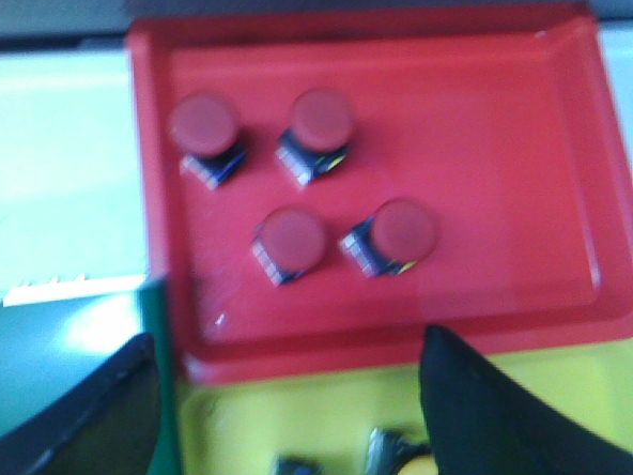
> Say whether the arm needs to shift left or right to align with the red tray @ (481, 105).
Right.
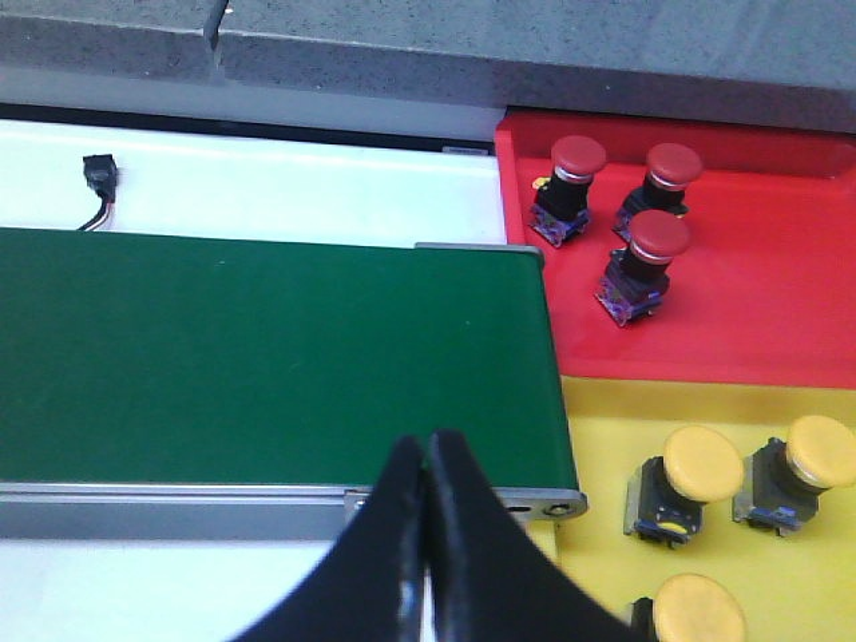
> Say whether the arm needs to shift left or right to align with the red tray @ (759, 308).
Right.
